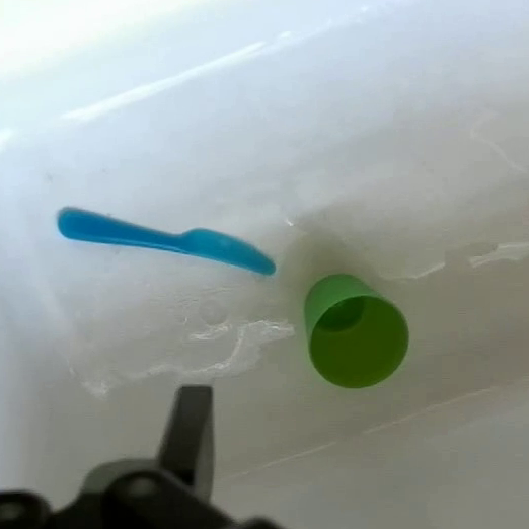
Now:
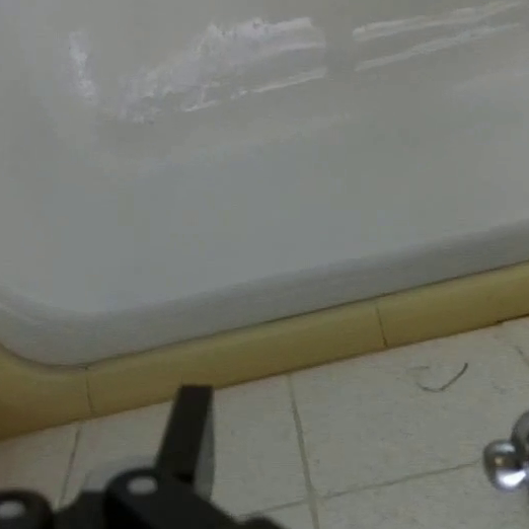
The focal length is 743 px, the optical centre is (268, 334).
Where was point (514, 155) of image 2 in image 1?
[429, 521]
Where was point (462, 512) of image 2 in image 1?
out of view
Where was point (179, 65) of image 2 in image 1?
hidden
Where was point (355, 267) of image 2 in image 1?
out of view
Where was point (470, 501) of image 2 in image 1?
out of view
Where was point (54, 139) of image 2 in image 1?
hidden
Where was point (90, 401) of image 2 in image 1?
out of view
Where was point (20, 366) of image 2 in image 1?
out of view
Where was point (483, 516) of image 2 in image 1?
out of view
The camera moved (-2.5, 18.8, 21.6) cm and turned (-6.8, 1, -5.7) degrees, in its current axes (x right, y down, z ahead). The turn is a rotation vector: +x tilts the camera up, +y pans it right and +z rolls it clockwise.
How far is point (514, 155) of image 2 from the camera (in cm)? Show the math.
Match in image 1: (429, 521)
Lens distortion: small
With the camera's turn undone = (429, 521) rotated by (6.8, -1, 5.7) degrees = (397, 443)
Parallax in y = 443 − 155 = 288 px
Pixels from centre = 443 − 334 = 109 px
Depth = (focal length × move down − pixels from centre × move ahead) ÷ parallax = (743 × 18.8 − 109 × 21.6) ÷ 288 = (13968.4 − 2354.4) ÷ 288 = 11614 ÷ 288 = 40.3 cm
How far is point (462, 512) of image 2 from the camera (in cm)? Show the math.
Match in image 1: out of view, so can't triangulate
Depth ≈ 27.2 cm
